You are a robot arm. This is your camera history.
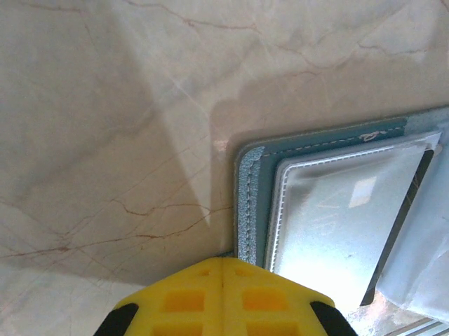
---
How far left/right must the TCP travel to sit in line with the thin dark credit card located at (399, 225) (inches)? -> 2.9 in to the right.
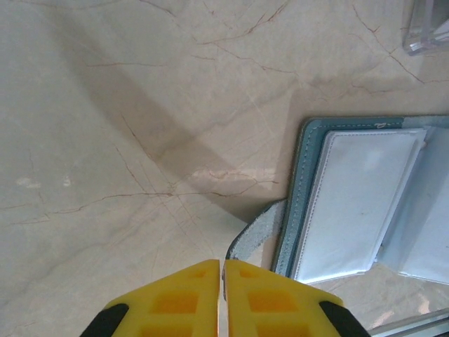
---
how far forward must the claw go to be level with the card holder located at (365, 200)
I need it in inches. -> Around 2.1 in.
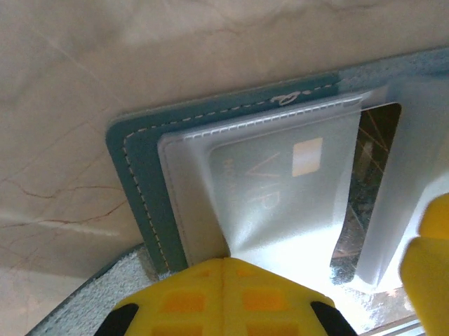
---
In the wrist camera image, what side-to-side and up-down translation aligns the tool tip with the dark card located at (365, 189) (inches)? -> 1.8 in to the right, 1.1 in up.
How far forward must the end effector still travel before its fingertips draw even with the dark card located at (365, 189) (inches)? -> Around 0.3 in.
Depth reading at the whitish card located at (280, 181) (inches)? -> Around 3.1 in.
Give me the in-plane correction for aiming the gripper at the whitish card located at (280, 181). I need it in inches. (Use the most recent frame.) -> 0.6 in to the right, 1.4 in up.
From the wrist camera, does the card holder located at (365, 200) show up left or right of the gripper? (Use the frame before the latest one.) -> Right.
